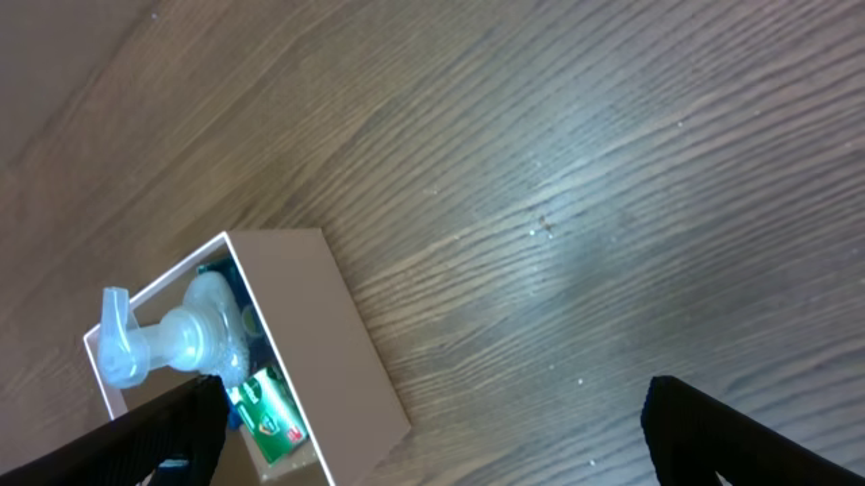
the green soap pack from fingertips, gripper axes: 144 millimetres to the left; 218 millimetres down; 215 millimetres forward
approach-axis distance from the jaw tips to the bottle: 153 millimetres
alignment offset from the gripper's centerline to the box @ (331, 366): 70 millimetres to the left; 140 millimetres down
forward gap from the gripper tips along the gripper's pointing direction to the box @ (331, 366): 175 millimetres
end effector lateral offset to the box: 70 millimetres to the left
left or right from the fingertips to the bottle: Left
